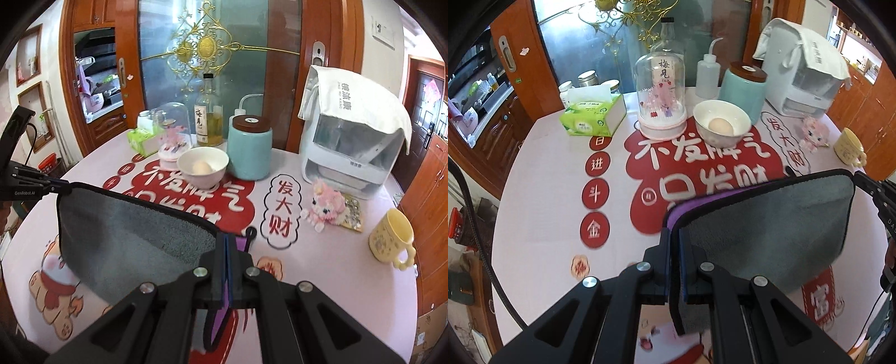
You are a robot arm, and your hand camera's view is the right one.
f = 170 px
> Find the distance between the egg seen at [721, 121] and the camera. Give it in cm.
The camera is 30.2 cm from the egg seen at [721, 121].
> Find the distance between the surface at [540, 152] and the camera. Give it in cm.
The camera is 35.3 cm from the surface at [540, 152].
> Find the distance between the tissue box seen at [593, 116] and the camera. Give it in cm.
The camera is 30.9 cm from the tissue box seen at [593, 116].
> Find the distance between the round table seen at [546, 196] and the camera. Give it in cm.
The camera is 28.9 cm from the round table seen at [546, 196].
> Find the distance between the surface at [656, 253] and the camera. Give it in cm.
The camera is 8.4 cm from the surface at [656, 253].
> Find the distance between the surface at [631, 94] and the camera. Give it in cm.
The camera is 45.4 cm from the surface at [631, 94].
